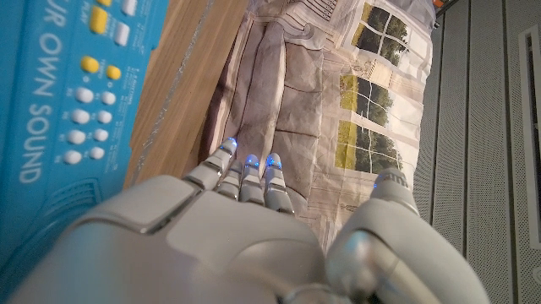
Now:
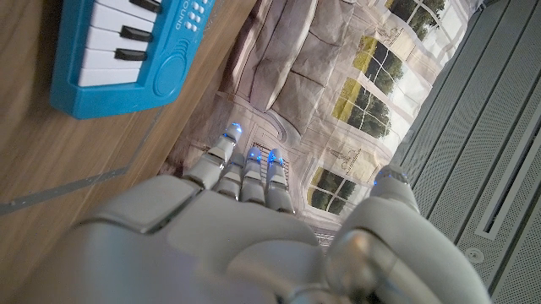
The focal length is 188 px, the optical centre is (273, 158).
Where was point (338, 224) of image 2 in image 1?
hidden
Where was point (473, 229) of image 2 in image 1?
[527, 244]
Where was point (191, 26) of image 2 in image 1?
[85, 155]
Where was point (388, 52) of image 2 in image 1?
[371, 85]
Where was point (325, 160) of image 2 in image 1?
[342, 220]
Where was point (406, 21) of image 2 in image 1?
[376, 53]
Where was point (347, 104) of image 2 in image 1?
[349, 148]
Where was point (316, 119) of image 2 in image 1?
[319, 175]
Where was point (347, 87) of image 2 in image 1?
[343, 130]
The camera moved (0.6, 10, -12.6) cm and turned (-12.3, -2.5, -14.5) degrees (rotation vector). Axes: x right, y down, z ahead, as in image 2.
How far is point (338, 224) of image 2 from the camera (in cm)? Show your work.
Match in image 1: hidden, so can't triangulate
Depth ≈ 82.9 cm
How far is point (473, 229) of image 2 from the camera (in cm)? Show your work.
Match in image 1: (527, 244)
Lens distortion: small, but non-square pixels can throw off triangulation
Depth ≈ 106.0 cm
